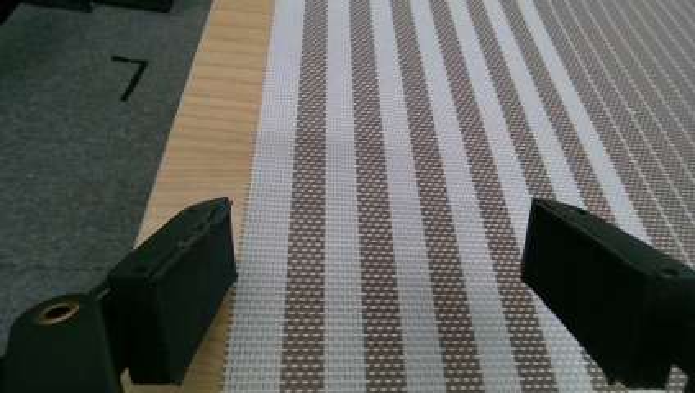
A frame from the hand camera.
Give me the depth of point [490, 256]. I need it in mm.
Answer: 119
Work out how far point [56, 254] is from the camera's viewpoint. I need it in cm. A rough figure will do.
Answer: 70
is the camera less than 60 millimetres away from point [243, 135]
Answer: No.
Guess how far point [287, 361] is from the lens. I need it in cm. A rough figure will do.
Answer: 9
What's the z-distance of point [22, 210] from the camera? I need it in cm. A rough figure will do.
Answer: 73
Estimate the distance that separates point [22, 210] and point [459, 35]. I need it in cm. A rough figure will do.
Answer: 93
